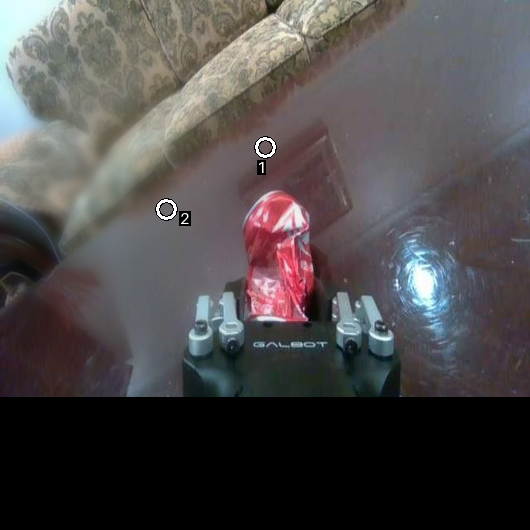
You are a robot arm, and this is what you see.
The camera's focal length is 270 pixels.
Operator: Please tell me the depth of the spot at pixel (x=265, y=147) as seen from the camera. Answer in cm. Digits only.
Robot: 45.2
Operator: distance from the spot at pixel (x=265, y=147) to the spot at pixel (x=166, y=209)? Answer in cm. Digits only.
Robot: 21.1
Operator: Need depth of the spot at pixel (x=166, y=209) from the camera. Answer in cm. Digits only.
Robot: 50.8
